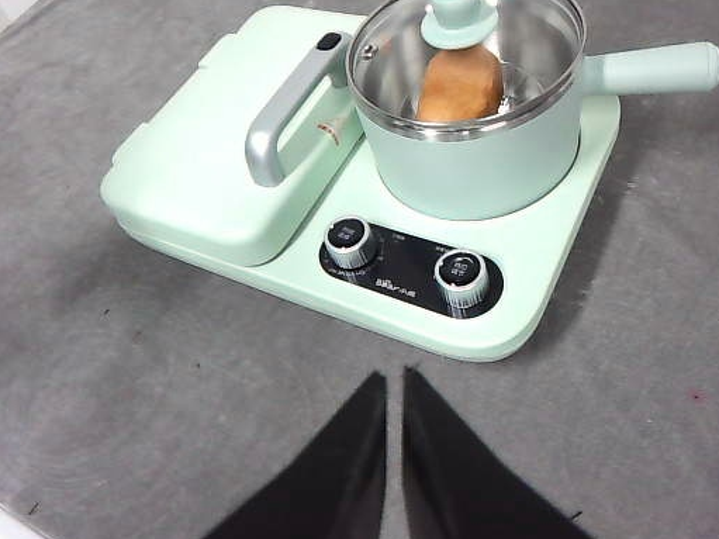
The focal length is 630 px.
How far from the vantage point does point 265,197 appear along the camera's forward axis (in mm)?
451

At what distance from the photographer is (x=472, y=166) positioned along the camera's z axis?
39.0 centimetres

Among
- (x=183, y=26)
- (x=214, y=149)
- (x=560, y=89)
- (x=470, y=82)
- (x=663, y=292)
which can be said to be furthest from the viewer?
(x=183, y=26)

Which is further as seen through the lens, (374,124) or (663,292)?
(663,292)

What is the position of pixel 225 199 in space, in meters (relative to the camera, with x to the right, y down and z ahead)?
(-0.096, -0.051, 0.460)

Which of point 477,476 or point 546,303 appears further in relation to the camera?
point 546,303

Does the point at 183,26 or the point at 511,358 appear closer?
the point at 511,358

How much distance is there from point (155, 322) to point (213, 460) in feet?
0.44

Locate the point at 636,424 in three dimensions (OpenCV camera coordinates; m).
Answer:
(0.170, 0.095, 0.387)

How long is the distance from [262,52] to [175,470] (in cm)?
34.5

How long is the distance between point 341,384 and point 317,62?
235 mm

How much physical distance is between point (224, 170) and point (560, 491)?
0.32m

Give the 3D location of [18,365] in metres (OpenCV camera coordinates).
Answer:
(-0.275, 0.077, 0.536)

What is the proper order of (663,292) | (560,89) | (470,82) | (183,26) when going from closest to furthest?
(560,89), (470,82), (663,292), (183,26)

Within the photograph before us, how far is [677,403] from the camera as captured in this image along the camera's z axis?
387mm

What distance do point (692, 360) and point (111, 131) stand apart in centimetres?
59.2

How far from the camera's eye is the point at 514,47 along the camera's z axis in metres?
0.43

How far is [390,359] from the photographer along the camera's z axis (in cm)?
45.4

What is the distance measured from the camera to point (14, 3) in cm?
138.4

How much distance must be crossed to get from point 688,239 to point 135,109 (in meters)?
0.56

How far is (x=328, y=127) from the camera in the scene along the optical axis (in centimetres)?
47.7

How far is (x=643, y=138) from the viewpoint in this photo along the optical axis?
0.51 m

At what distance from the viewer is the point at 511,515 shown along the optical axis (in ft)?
0.24
